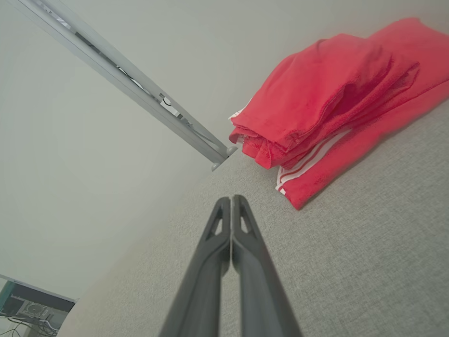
Operator: In the real world, how long is the garment (cm)? Leave out the unit.
Robot: 22.6
Operator: distance camera the garment
Use cm. Leave out the unit.
Robot: 22.5
